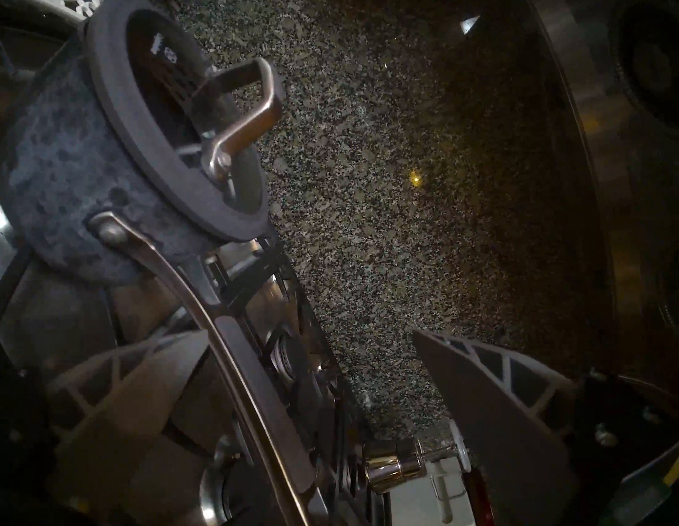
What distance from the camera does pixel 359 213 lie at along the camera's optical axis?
0.59 metres

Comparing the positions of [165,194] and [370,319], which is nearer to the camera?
[165,194]

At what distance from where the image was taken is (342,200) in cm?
58.4

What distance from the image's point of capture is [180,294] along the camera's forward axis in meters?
0.13

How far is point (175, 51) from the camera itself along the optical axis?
135 mm

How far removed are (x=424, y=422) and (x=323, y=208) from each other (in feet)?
1.86

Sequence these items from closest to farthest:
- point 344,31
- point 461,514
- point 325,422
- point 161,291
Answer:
point 161,291 → point 325,422 → point 344,31 → point 461,514

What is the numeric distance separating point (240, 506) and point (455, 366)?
252 mm

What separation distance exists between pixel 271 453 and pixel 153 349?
0.225ft

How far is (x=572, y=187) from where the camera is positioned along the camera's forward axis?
0.55m

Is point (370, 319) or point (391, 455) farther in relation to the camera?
point (370, 319)

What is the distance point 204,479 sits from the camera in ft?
0.68

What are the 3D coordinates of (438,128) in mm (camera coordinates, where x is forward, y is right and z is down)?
(539, 183, -245)

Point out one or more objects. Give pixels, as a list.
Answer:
- pot lid [177,128]

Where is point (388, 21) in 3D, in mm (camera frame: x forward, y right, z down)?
(488, 94, -433)

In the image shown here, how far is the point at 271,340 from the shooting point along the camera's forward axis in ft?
1.25

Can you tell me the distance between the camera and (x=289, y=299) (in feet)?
1.62

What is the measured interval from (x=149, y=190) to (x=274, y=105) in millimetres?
73
